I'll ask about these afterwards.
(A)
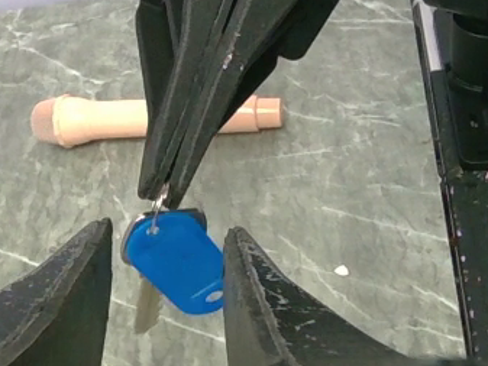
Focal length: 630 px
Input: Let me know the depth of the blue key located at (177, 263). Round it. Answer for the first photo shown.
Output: 17 centimeters
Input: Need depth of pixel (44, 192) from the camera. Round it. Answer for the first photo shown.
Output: 56 centimeters
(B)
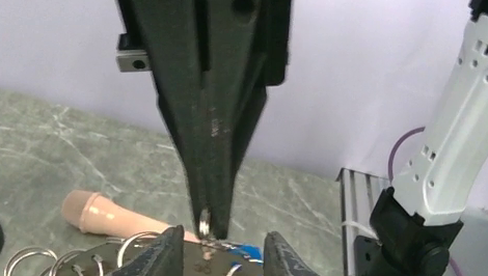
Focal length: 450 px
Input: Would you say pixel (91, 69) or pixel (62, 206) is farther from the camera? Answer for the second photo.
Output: Pixel (91, 69)
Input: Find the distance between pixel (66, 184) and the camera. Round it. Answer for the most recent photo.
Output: 60 centimeters
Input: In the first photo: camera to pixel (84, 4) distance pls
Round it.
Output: 77 centimeters
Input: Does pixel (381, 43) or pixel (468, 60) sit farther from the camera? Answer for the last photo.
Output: Pixel (381, 43)
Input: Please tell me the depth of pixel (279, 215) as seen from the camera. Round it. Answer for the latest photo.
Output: 65 centimeters
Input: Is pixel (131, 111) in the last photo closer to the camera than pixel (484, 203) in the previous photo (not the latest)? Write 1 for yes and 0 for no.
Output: 0
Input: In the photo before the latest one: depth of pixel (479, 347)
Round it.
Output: 39 centimeters
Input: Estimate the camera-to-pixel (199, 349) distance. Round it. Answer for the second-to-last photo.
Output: 43 centimeters
